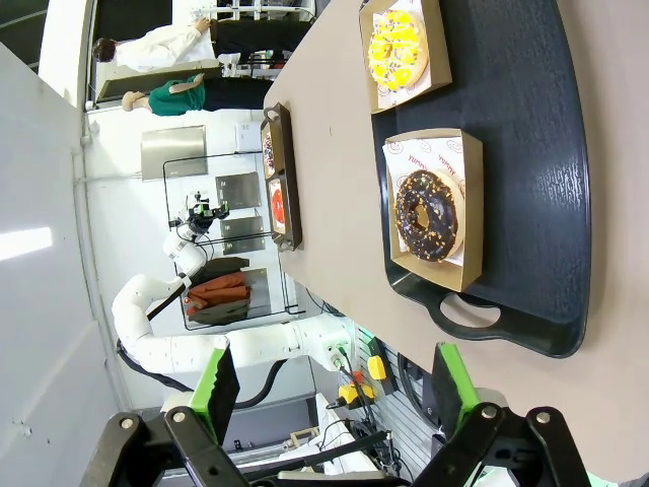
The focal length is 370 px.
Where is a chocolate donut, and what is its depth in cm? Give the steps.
Pixel: (424, 193)
Opposite edges: (426, 171), (426, 260)
Size in the image = 260 − 171 = 89 px
Real size ≈ 8.7 cm
Distance from the camera = focal length × real size ÷ size in the image = 370 × 8.7 ÷ 89 = 36.2 cm
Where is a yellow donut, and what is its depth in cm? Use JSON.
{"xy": [398, 53], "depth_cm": 33.8}
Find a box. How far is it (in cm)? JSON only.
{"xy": [453, 276], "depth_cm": 33.1}
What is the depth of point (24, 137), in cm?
224.1
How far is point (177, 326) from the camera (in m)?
4.257
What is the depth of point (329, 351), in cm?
107.5
